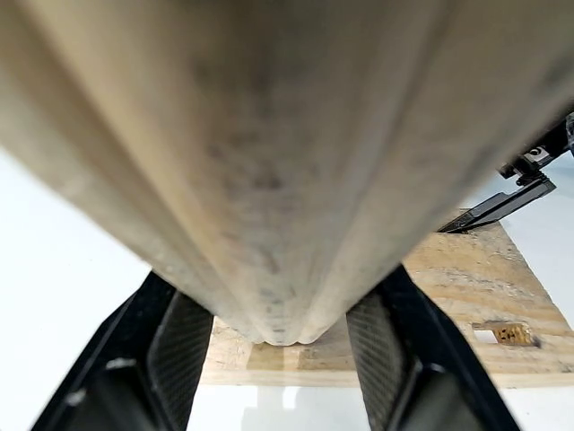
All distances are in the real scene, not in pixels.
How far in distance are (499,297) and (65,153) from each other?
8.53 inches

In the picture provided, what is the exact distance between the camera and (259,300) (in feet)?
0.209

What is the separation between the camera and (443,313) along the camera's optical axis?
0.198ft

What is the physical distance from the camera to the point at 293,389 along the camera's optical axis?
13.3 cm

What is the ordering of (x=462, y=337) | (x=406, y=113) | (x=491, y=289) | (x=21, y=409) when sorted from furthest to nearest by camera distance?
(x=491, y=289) → (x=21, y=409) → (x=462, y=337) → (x=406, y=113)

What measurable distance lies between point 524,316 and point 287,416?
0.151 m

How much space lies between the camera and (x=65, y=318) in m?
0.162

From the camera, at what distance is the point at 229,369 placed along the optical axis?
131 millimetres

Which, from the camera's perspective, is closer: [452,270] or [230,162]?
[230,162]

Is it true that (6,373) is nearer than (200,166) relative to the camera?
No

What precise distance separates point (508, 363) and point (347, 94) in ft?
0.607

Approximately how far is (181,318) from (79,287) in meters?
0.155

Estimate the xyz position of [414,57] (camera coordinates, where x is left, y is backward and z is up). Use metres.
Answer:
(-0.012, -0.026, 0.017)

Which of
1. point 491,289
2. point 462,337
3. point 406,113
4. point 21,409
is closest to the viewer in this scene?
point 406,113

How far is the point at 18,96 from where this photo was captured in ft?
0.092

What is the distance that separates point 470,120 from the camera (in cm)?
3.1

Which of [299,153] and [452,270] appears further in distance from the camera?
[452,270]

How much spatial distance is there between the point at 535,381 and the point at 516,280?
6.1cm

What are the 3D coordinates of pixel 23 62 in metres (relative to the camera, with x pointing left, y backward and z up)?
(0.026, -0.026, 0.017)

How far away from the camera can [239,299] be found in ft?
0.214

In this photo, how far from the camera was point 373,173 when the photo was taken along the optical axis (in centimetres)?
3.6

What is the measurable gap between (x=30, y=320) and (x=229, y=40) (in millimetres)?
210

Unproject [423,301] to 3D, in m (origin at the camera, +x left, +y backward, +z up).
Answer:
(-0.031, -0.062, -0.016)
